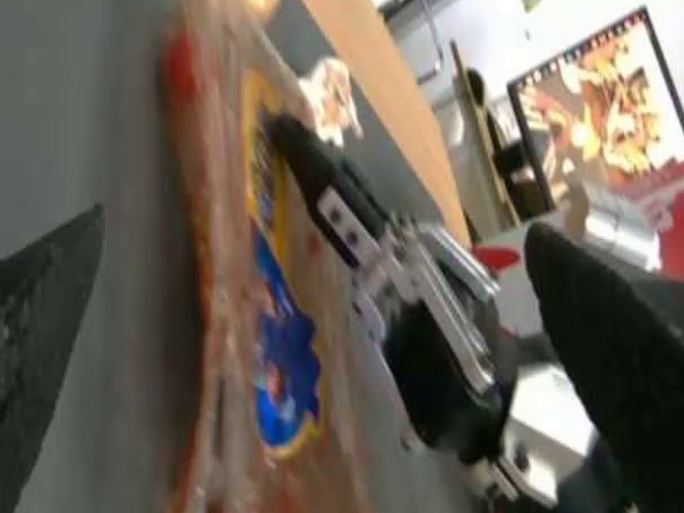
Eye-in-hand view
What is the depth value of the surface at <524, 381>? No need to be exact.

0.22 metres

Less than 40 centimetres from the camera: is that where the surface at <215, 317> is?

yes

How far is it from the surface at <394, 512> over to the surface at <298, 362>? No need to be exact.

0.15 metres

